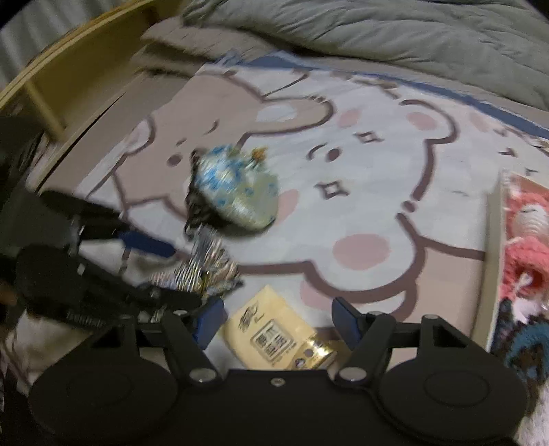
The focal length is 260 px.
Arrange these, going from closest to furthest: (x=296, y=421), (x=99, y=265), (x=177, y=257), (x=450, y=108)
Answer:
1. (x=296, y=421)
2. (x=99, y=265)
3. (x=177, y=257)
4. (x=450, y=108)

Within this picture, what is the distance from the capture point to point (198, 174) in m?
0.213

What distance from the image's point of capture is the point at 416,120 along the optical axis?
28.8 centimetres

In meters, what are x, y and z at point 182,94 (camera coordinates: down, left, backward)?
(-0.292, 0.200, -0.433)

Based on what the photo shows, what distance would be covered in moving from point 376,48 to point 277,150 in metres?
0.392

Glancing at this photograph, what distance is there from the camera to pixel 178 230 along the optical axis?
272 mm

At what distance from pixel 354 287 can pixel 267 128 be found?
0.262 metres

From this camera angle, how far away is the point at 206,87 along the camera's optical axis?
434 millimetres

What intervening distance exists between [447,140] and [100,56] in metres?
1.125

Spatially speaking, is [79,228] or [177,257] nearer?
[79,228]

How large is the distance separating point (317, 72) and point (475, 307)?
1.417 ft

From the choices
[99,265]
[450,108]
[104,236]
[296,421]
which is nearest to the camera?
[296,421]

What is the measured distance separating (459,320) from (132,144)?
1.748ft

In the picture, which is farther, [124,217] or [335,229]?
[124,217]

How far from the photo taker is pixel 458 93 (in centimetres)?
32.9

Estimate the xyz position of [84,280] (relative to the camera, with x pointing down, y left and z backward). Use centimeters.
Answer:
(2.4, 11.0, -11.1)

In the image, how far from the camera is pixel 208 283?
0.203 metres

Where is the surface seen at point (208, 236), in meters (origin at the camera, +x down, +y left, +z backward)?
(-0.001, 0.060, -0.207)

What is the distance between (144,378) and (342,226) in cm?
20.9

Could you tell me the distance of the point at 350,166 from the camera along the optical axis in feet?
0.884

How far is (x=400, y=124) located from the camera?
290mm

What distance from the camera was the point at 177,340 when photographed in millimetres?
70
